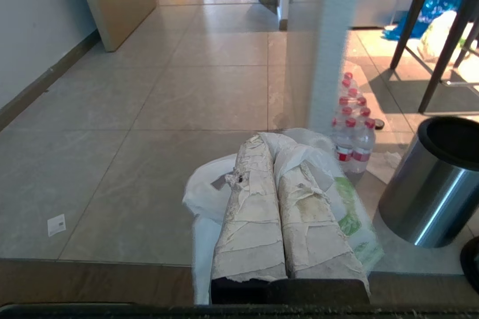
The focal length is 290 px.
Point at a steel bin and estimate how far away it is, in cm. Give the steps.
Location: (445, 181)
Opposite edges: (407, 152), (477, 207)
Size in the image = sqrt((477 - 407)**2 + (207 - 152)**2) = 89 px
Physical size ~ 21.4 cm
Depth = focal length * physical size / size in the image = 290 * 21.4 / 89 = 69.7 cm
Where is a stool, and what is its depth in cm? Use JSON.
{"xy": [445, 48], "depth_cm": 109.3}
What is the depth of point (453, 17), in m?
1.719
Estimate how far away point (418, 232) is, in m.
0.801
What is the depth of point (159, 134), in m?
1.255
